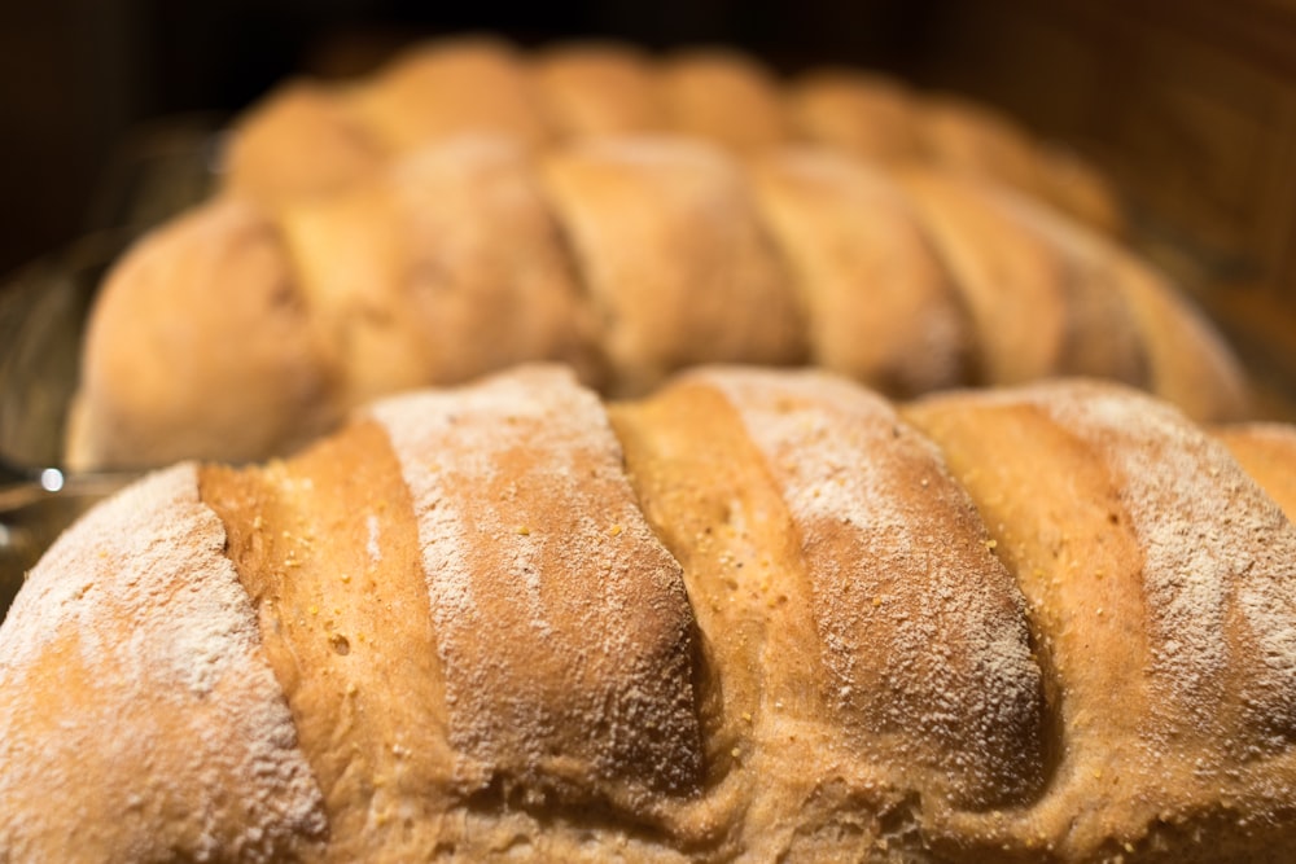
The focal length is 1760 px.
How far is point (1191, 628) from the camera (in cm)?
32.5
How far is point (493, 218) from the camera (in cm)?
44.1
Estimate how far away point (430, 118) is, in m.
0.56
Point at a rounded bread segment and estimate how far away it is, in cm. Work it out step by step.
Position in the image: (547, 593)
Edges: (473, 387), (633, 819)
Apparent size = sqrt((633 - 473)**2 + (819 - 387)**2) = 461 px
Real size ~ 8.3 cm
Depth = focal length * real size / apparent size = 1760 * 8.3 / 461 = 31.7 cm
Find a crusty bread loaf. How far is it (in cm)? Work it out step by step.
Position in the image: (612, 292)
Edges: (95, 310), (1165, 283)
Apparent size = sqrt((1165 - 95)**2 + (310 - 283)**2) = 1070 px
Real size ~ 27.3 cm
Depth = focal length * real size / apparent size = 1760 * 27.3 / 1070 = 44.9 cm
